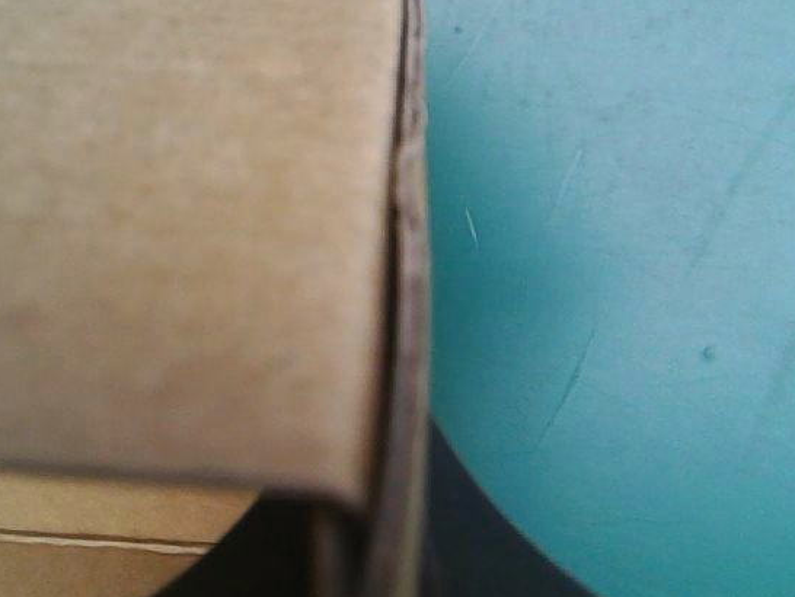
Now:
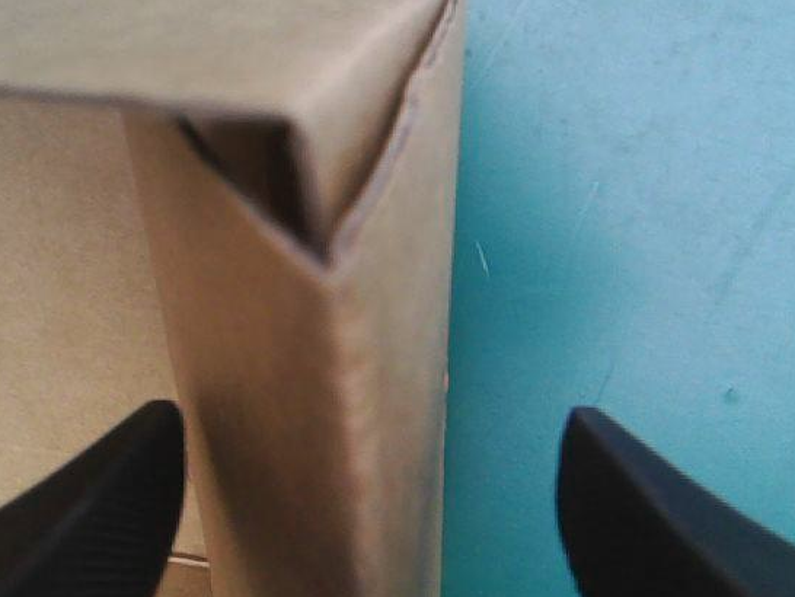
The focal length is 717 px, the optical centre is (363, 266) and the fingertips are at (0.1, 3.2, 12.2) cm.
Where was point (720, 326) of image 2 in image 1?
[696, 288]
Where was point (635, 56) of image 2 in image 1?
[614, 31]
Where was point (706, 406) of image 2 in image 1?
[685, 365]
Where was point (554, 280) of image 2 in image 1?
[538, 245]
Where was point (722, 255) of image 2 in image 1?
[699, 219]
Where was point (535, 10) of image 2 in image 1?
out of view
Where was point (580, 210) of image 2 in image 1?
[563, 178]
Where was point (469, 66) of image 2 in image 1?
[459, 43]
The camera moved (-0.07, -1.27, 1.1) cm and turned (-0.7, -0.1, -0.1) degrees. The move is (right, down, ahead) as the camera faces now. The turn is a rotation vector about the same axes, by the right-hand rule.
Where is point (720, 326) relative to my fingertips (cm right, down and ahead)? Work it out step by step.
In image 1: (696, 288)
Lens distortion: small
Corrected for the turn = (696, 288) rotated by (0.7, 0.1, 0.1) degrees = (697, 280)
Shift in y = 280 - 326 = -46 px
Pixels from centre = 280 - 266 = 14 px
Depth = (focal length * move down - pixels from centre * move ahead) / shift = (717 * (-1.27) - 14 * 1.1) / (-46) = (-910.59 - 15.4) / (-46) = -925.99 / (-46) = 20.1 cm
Right of the camera = (x - centre x) * depth / focal length = (720 - 363) * 20.1 / 717 = 10.0 cm
Down from the camera = (y - centre y) * depth / focal length = (326 - 266) * 20.1 / 717 = 1.7 cm
From the fingertips = (right, down, depth) - fingertips = (10.0, 1.7, 20.1) - (0.1, 3.2, 12.2) = (9.9, -1.5, 7.9) cm
Between the fingers? no
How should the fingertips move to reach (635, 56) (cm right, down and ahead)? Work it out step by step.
In image 1: (614, 31)
Lens distortion: small
Corrected for the turn = (614, 31) rotated by (0.7, 0.1, 0.1) degrees = (617, 22)
Shift in y = 22 - 56 = -34 px
Pixels from centre = 22 - 266 = -244 px
Depth = (focal length * move down - pixels from centre * move ahead) / shift = (717 * (-1.27) - (-244) * 1.1) / (-34) = (-910.59 - (-268.4)) / (-34) = -642.19 / (-34) = 18.9 cm
Right of the camera = (x - centre x) * depth / focal length = (635 - 363) * 18.9 / 717 = 7.2 cm
Down from the camera = (y - centre y) * depth / focal length = (56 - 266) * 18.9 / 717 = -5.5 cm
From the fingertips = (right, down, depth) - fingertips = (7.2, -5.5, 18.9) - (0.1, 3.2, 12.2) = (7.1, -8.7, 6.7) cm
Between the fingers? no
